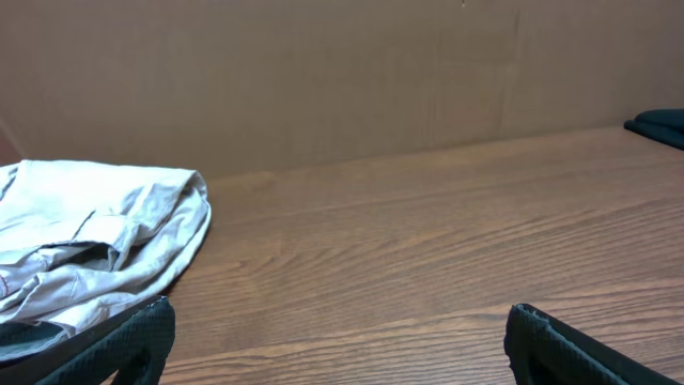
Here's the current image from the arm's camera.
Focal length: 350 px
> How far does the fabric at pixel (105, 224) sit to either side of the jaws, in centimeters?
Around 22.3 centimeters left.
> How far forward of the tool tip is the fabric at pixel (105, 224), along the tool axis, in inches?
The fabric at pixel (105, 224) is 8.1 inches ahead.
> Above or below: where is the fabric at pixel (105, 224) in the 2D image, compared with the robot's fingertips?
In the 2D image, the fabric at pixel (105, 224) is above the robot's fingertips.
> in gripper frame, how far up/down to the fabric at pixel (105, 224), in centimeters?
Go 9.6 centimeters down.
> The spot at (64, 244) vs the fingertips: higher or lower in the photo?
The spot at (64, 244) is higher in the photo.
